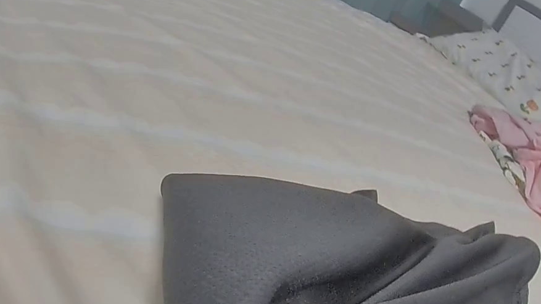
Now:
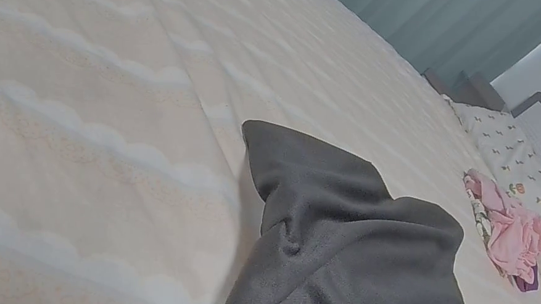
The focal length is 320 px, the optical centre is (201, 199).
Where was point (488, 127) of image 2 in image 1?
[475, 51]
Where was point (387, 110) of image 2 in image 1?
[348, 72]
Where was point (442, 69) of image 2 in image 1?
[406, 8]
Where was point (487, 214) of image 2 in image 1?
[512, 155]
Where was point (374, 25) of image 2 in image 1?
out of view
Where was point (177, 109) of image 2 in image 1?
out of view
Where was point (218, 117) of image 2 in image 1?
out of view
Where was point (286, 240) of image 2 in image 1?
moved
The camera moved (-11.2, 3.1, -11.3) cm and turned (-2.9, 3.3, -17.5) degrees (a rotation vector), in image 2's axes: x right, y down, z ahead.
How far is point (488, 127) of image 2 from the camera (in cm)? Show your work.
Match in image 1: (475, 51)
Lens distortion: too large to triangulate
Depth by eye ~ 113.7 cm
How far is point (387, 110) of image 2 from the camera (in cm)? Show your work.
Match in image 1: (348, 72)
Lens distortion: too large to triangulate
Depth by eye ~ 54.3 cm
